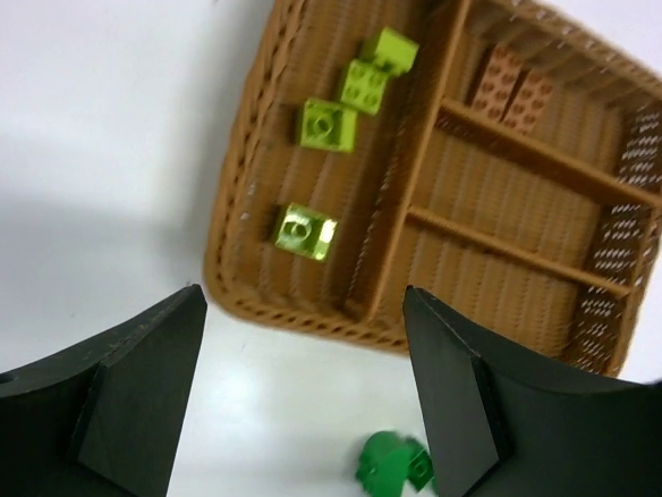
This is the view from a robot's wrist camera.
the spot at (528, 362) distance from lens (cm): 8.4
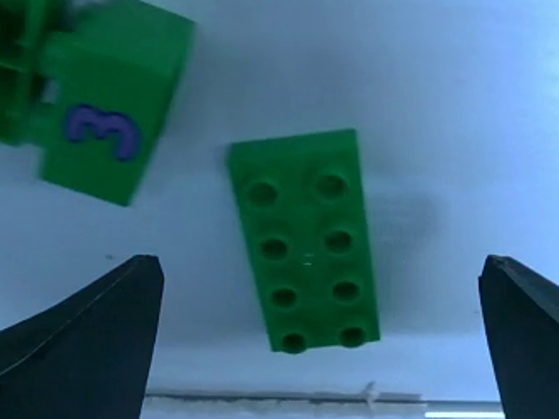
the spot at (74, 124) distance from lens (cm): 12.7
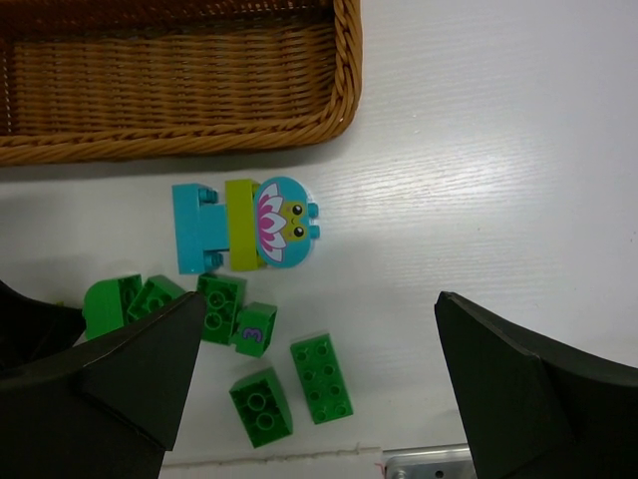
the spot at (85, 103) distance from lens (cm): 30.1
